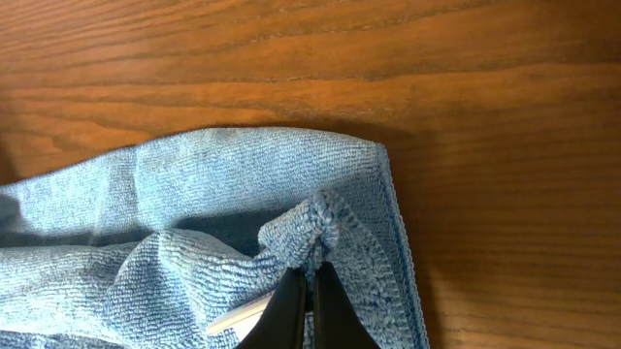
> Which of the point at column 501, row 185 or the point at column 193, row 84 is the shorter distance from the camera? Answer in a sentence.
Comparing the point at column 501, row 185 and the point at column 193, row 84, the smaller distance from the camera belongs to the point at column 501, row 185.
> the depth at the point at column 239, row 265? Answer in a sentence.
The point at column 239, row 265 is at a depth of 12.2 cm.
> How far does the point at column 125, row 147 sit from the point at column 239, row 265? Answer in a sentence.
Between the point at column 239, row 265 and the point at column 125, row 147, the distance is 12.4 cm.
